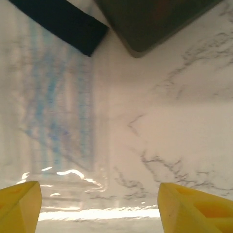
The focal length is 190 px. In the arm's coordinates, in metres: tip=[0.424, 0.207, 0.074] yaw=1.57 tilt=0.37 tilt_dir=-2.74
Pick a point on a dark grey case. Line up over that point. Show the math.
Dark grey case: at (157, 20)
Where the gripper would land: (111, 154)
Error right in the image: about 0.028 m
Error up in the image: about 0.089 m
Image right, in the arm's axes = (cos(yaw), sin(yaw)) = (cos(1.57), sin(1.57)) = (0.001, 1.000)
Image up, in the arm's axes = (-sin(yaw), cos(yaw)) = (-1.000, 0.001)
Move = error right * image right + error up * image up = 0.028 * (0.001, 1.000) + 0.089 * (-1.000, 0.001) = (-0.089, 0.028) m
Target = tip + move = (0.424, 0.207) + (-0.089, 0.028) = (0.335, 0.235) m
Distance to move = sqrt((-0.089)^2 + 0.028^2) = 0.093 m
Already lined up (within 0.02 m)? 0.093 >= 0.02, so no
